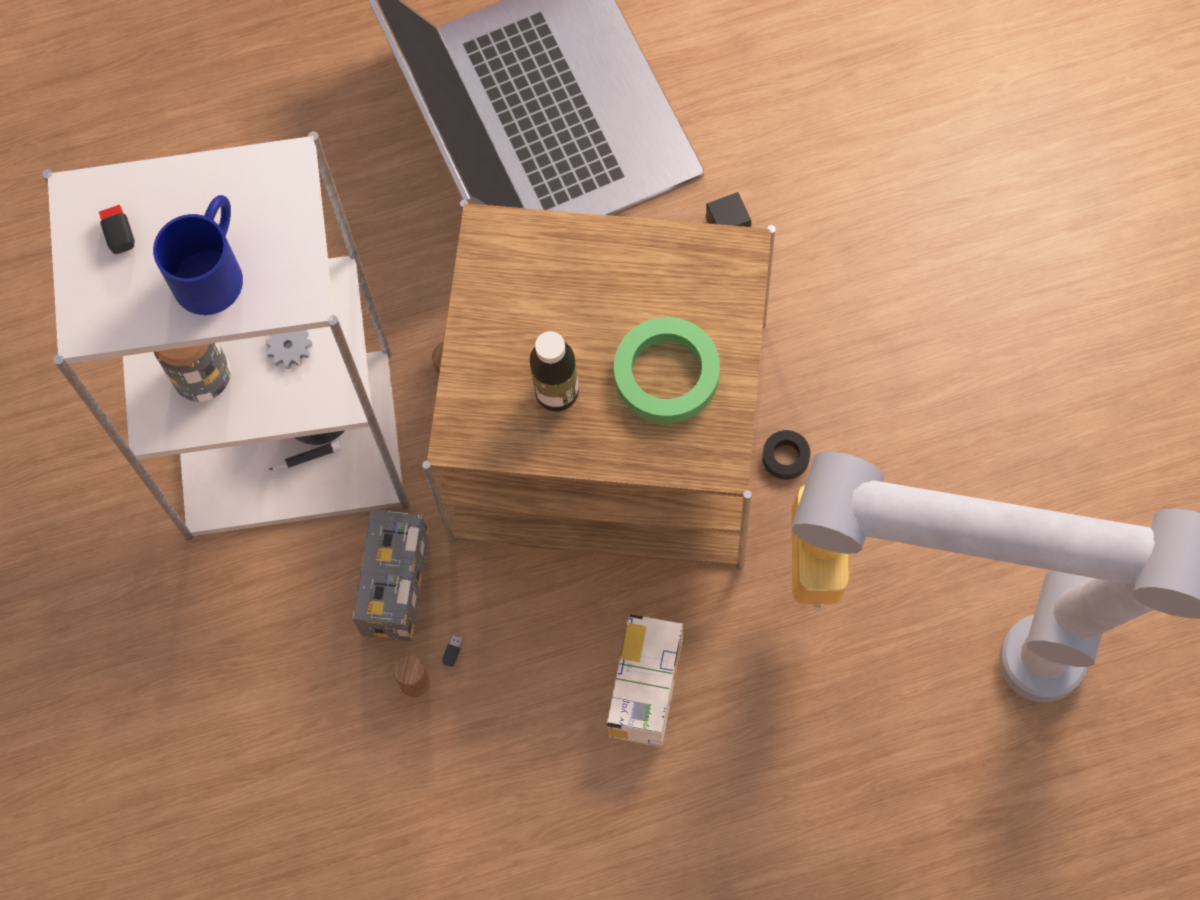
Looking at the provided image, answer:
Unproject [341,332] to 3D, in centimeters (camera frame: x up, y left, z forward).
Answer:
(11.3, 24.8, 203.9)

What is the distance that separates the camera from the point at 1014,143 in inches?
105.77

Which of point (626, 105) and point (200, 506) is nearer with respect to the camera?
point (200, 506)

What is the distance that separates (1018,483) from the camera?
2536 mm

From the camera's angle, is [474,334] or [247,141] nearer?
[474,334]

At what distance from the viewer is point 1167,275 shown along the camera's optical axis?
8.593 feet

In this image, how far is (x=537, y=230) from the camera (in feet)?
7.763

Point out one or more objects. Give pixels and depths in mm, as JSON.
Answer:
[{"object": "mug", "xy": [200, 260], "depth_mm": 2037}]

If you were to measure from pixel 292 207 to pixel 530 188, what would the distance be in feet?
2.166

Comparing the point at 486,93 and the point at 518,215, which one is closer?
the point at 518,215

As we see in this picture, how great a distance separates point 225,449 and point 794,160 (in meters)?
0.798

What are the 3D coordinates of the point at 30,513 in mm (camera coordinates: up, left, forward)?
(-77, 688, 2567)

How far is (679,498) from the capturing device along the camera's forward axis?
2.395 m

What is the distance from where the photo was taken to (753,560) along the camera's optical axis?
2.516 metres

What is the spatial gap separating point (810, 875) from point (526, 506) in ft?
1.719

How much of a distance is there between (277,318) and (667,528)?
671 mm

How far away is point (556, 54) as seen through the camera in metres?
2.737

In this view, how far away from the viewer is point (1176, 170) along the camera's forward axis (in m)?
2.666
